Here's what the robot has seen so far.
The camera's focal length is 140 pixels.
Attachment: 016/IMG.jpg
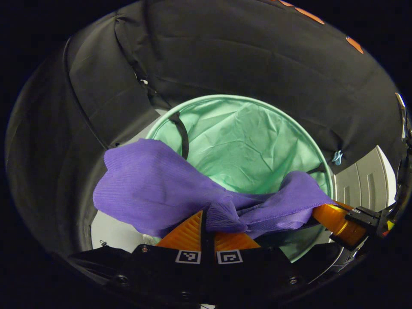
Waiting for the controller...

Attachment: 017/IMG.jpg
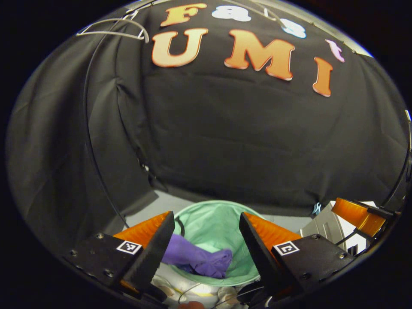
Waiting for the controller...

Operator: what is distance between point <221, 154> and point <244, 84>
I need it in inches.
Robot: around 18 inches
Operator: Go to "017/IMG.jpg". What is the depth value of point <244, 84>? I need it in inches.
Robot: around 22 inches
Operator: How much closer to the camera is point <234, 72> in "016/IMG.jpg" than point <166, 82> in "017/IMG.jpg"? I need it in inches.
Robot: 5 inches
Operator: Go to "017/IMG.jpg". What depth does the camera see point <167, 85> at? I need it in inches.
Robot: around 25 inches
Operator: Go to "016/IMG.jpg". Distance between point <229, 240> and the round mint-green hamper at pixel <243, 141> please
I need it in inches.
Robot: around 12 inches
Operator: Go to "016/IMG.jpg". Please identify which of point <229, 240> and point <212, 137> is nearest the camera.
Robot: point <229, 240>
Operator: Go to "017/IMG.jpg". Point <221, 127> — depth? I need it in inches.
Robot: around 28 inches
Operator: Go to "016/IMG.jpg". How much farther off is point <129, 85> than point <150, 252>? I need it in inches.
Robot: around 19 inches
